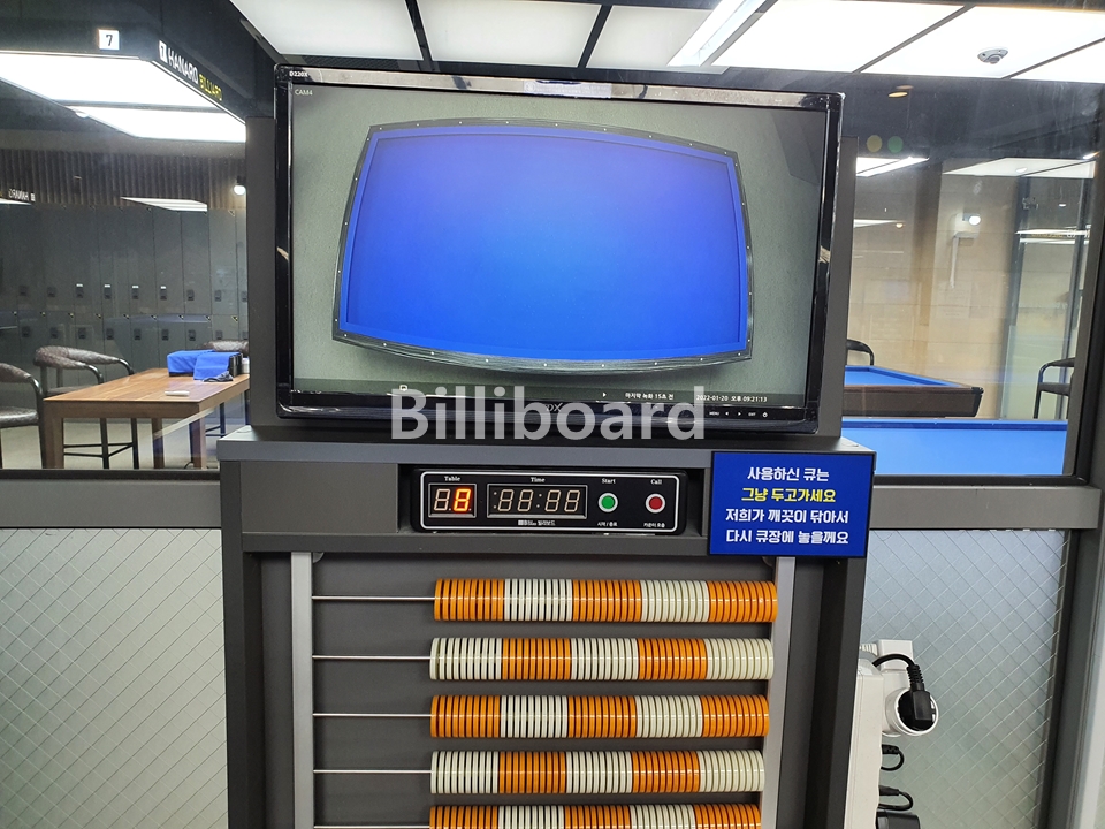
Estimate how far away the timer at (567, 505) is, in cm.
78.8
